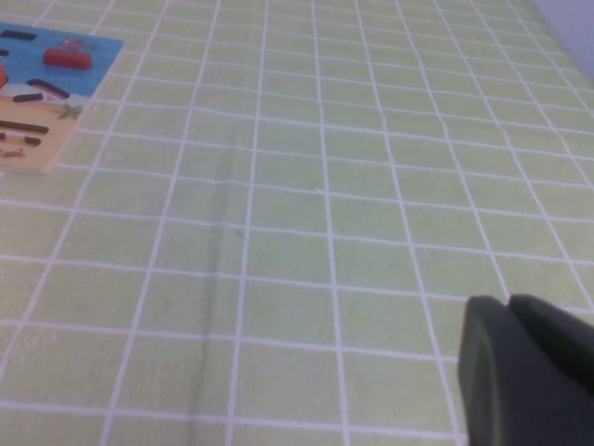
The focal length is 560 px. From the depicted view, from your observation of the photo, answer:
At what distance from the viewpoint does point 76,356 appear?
0.240 metres

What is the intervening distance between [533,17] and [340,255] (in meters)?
0.489

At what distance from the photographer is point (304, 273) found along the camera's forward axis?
29.4 cm

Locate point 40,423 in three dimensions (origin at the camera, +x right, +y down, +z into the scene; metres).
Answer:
(-0.095, 0.074, 0.216)

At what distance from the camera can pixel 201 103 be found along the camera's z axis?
40.9cm

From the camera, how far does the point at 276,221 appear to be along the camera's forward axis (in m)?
0.322

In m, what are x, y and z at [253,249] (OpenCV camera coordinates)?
(-0.019, 0.011, 0.303)

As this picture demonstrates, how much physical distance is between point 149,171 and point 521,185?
0.803ft

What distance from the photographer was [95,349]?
24.3cm

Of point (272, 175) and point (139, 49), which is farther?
point (139, 49)

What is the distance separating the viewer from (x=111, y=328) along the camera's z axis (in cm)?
25.3

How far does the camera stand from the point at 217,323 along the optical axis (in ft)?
0.862

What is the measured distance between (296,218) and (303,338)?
0.086 metres

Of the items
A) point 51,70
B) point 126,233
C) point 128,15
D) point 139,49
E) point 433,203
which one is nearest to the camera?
point 126,233

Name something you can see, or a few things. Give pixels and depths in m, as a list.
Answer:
- board [37,139]: 0.346 m

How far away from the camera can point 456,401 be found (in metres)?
0.248

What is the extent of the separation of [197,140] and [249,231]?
94 millimetres

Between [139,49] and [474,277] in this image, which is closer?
[474,277]
